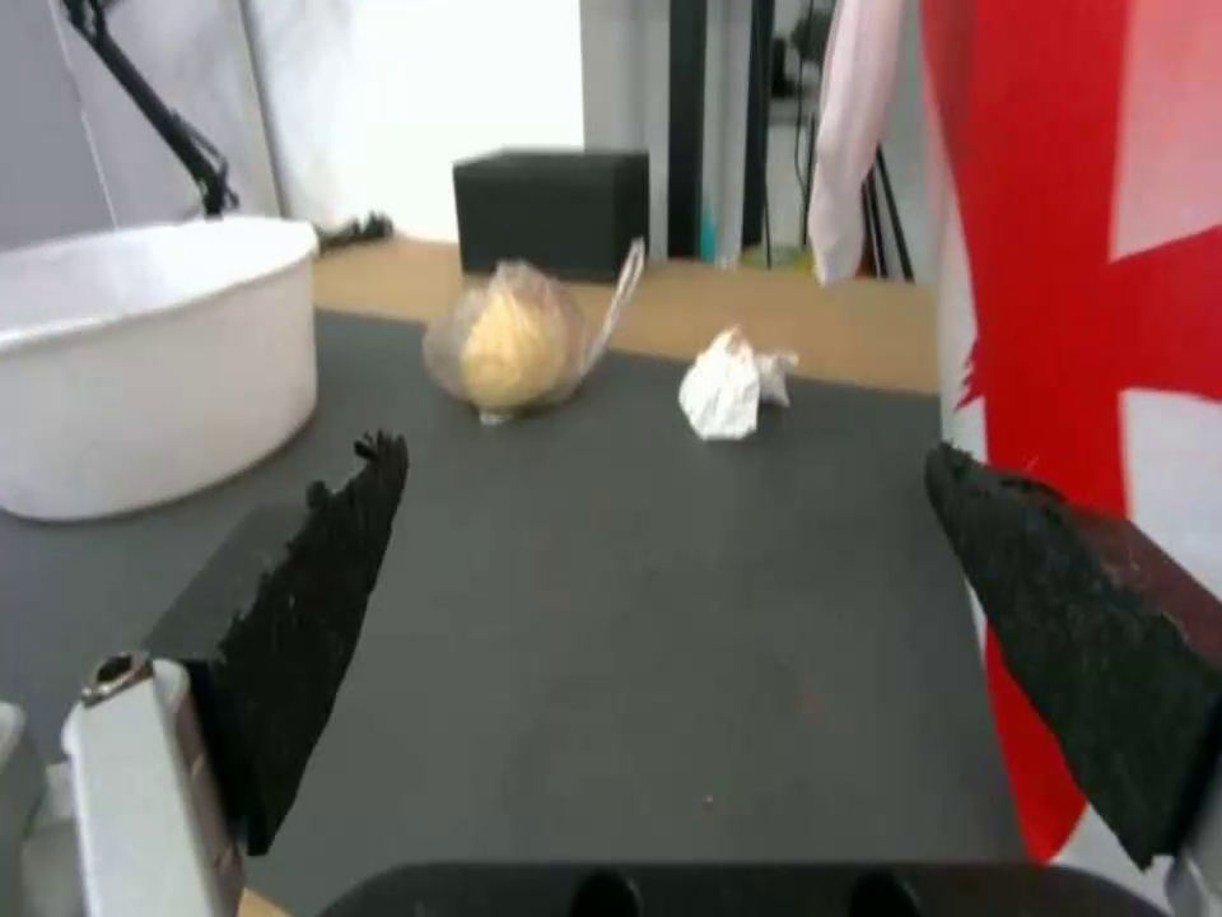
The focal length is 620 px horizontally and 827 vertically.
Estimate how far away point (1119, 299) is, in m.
0.129
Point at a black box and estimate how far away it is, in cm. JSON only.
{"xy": [561, 212], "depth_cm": 68.1}
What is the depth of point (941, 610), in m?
0.285
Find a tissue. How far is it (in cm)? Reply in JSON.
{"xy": [723, 390], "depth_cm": 40.7}
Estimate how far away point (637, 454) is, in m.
0.398
